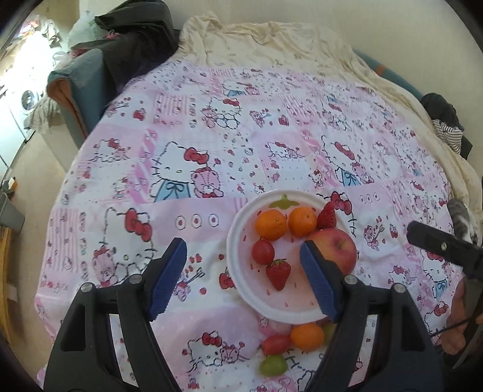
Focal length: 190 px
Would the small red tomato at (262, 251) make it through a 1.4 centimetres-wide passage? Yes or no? No.
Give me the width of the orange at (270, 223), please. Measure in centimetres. 4 centimetres.
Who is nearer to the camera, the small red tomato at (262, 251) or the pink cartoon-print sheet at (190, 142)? The small red tomato.
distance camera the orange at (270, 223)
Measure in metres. 0.24 metres.
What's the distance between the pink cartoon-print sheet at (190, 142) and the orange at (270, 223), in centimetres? 21 centimetres.
